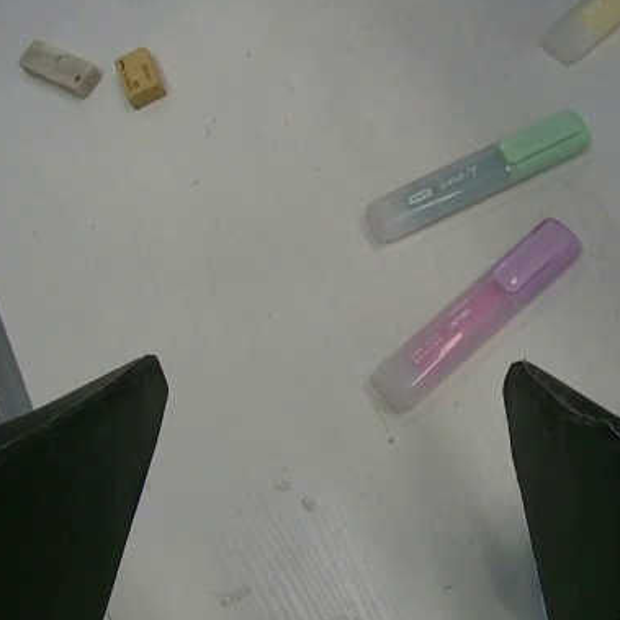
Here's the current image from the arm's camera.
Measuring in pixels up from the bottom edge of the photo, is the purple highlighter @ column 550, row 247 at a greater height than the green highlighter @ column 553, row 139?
no
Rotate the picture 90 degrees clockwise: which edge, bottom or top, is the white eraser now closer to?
top
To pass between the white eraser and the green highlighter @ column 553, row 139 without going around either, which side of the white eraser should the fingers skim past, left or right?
right
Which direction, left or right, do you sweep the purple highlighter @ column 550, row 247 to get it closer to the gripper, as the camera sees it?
left
